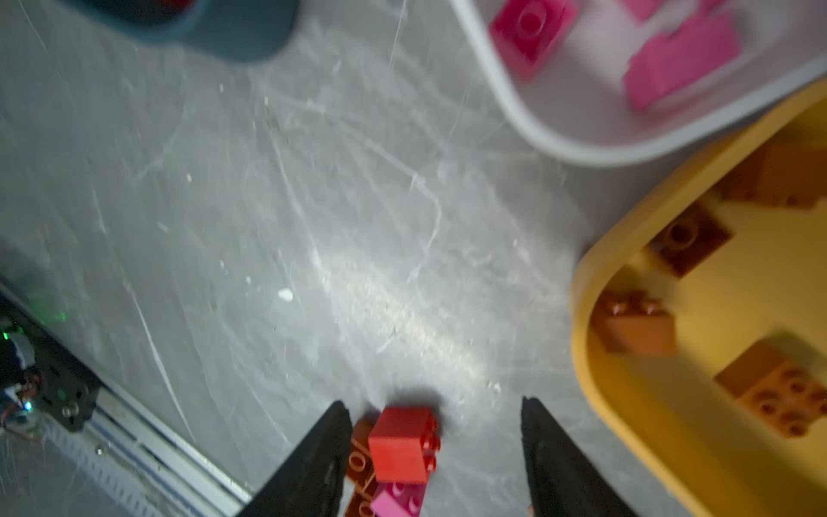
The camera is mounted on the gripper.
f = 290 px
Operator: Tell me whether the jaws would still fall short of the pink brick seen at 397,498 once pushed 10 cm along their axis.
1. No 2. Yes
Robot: 1
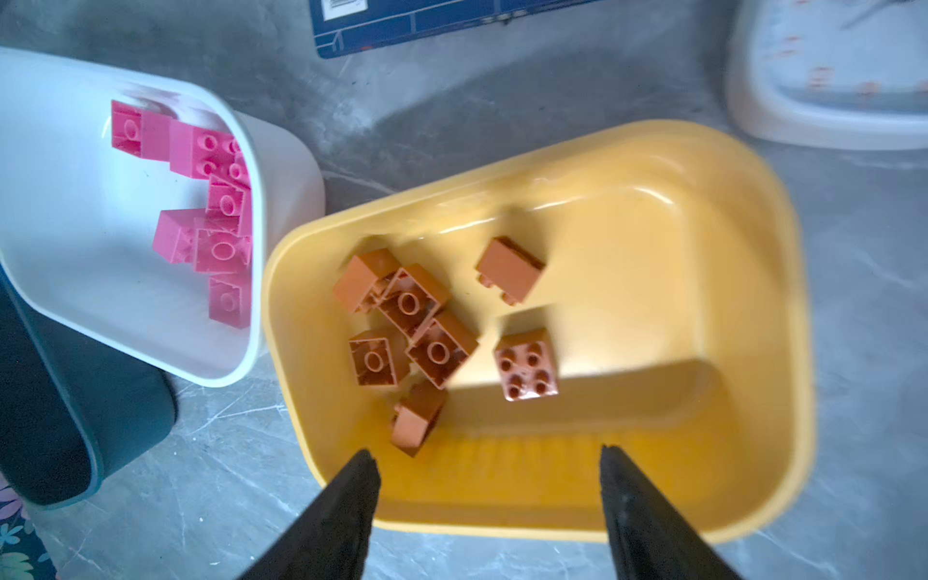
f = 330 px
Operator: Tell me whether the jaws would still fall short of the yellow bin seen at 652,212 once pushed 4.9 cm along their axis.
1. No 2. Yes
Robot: 2
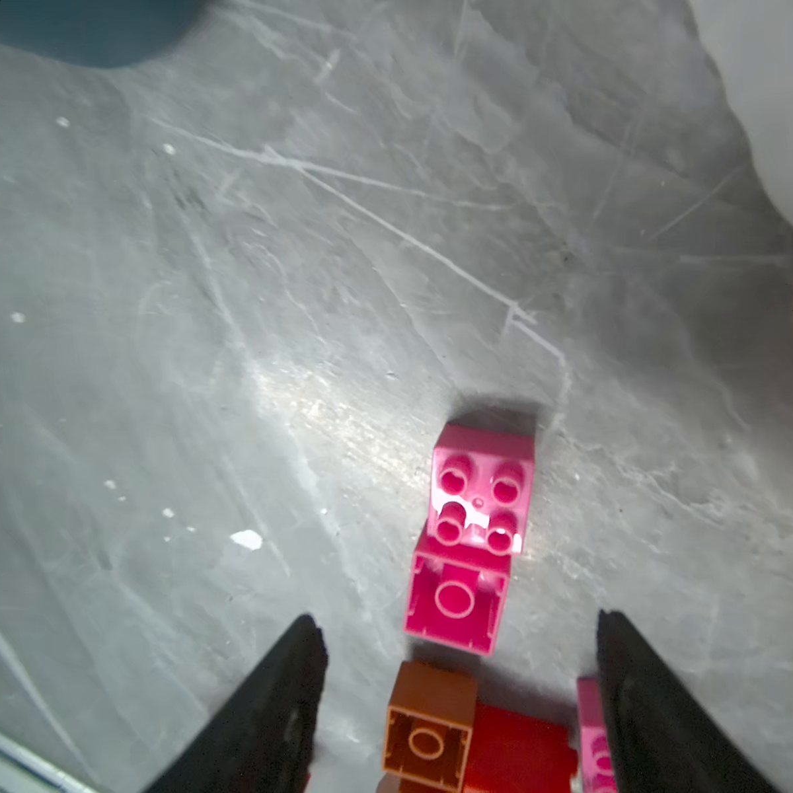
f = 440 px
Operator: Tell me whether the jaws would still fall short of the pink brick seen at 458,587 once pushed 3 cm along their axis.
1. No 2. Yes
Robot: 2
